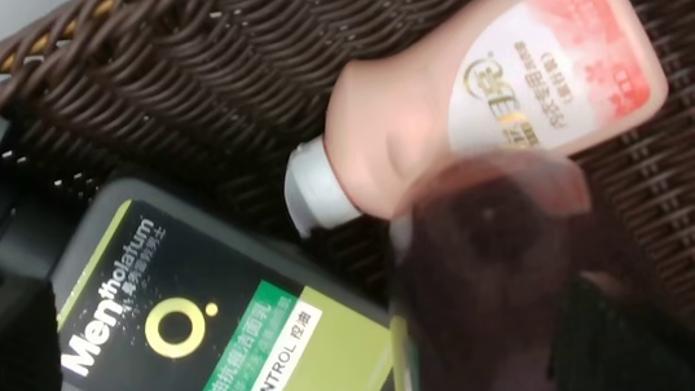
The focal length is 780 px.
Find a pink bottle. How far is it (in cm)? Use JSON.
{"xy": [488, 86], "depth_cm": 22.2}
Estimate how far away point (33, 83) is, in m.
0.210
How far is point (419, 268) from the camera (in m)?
0.196
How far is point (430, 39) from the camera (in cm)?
23.5
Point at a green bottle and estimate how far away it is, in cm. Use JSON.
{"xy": [192, 339], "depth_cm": 21.3}
